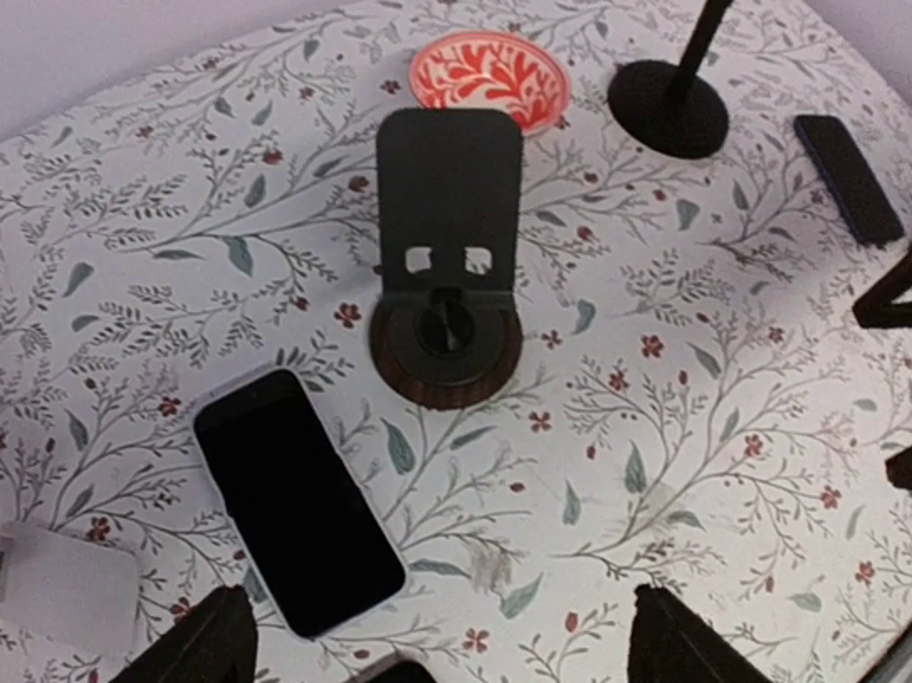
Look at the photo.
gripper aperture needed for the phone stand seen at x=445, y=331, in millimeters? 66 mm or so.
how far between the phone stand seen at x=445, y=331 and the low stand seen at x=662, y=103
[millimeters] My estimate is 286 mm.
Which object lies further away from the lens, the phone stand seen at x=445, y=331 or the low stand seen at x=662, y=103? The low stand, I'd say.
